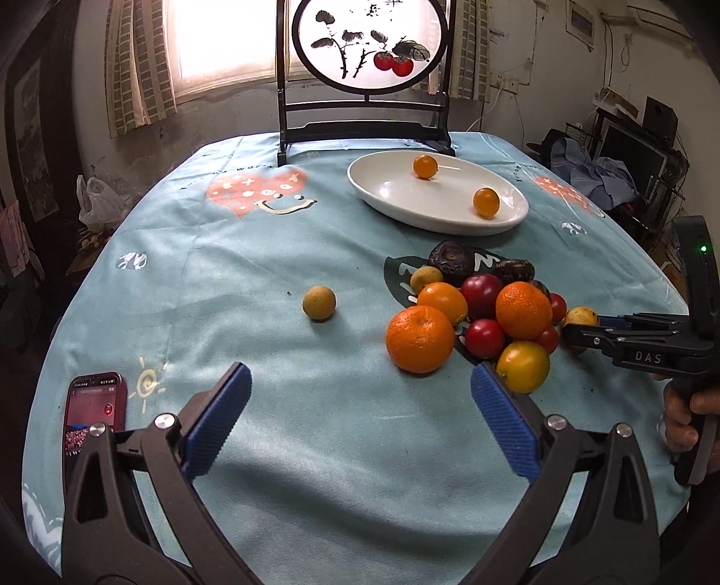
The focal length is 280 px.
Q: how far behind the white plate seen at 405,215, depth-wise, is the round painted screen seen at 365,67?
A: 14.8cm
Q: what is distance of the small tan fruit seen at 318,302 to the camera
A: 20.7cm
Q: How far off is the white plate seen at 405,215 from the round painted screen seen at 365,67?
A: 39.1cm
Q: Straight-line distance, point 224,371 to the blue tablecloth seen at 225,270?
A: 11.0cm
